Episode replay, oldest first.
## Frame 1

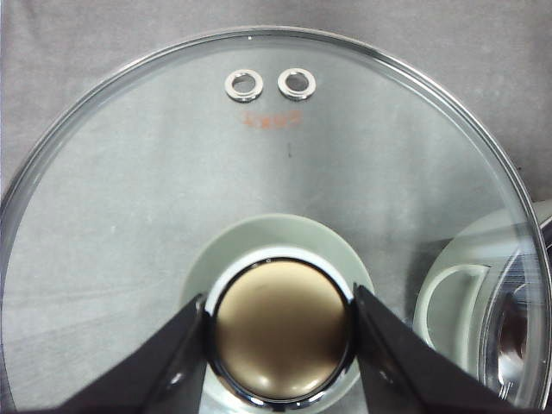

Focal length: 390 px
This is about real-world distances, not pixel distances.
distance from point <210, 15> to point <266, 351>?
41.6 centimeters
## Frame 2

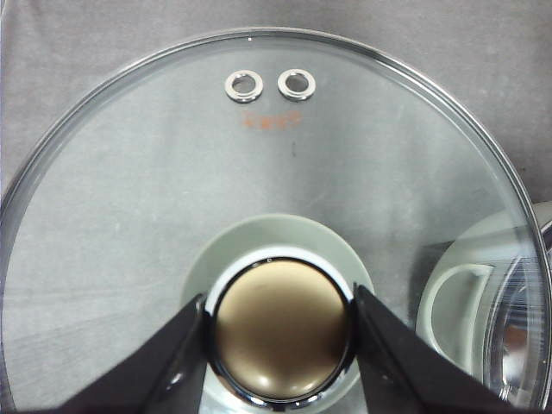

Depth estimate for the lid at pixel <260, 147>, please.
40.4 centimeters
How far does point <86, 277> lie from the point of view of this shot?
38.2 centimeters
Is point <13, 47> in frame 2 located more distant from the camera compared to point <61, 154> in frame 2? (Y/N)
Y
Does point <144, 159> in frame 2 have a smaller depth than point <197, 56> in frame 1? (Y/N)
N
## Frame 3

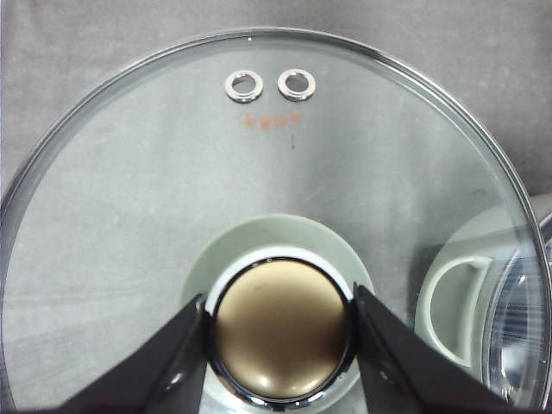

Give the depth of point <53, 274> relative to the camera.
37.2 centimeters
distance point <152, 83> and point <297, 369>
13.0 centimeters
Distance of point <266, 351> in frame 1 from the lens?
10.5 centimeters
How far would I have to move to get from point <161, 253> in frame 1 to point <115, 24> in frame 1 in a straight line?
25.3 centimeters
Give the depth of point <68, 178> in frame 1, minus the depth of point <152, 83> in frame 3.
21.8 centimeters
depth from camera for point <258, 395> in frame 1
10.4 centimeters
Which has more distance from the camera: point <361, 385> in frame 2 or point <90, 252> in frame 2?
point <90, 252> in frame 2
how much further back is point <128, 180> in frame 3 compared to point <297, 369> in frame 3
29.8 centimeters
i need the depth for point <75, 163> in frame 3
38.2 centimeters
